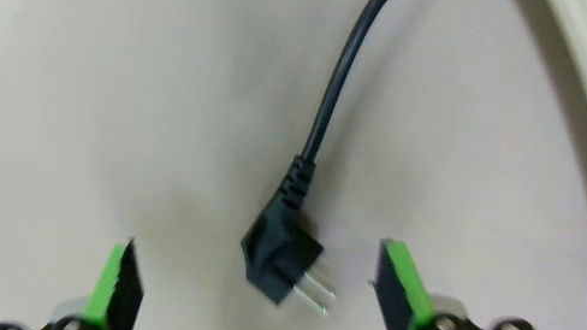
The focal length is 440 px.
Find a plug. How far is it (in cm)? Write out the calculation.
Position in the image: (282, 254)
Opposite edges: (241, 245), (309, 235)
Apparent span = sqrt((309 - 241)**2 + (245 - 235)**2) = 69 px
Actual span ~ 3.2 cm
Distance from the camera = focal length * actual span / apparent span = 440 * 3.2 / 69 = 20.4 cm
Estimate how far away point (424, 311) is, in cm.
9.5
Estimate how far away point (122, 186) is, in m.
0.23
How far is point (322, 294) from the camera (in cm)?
22.1
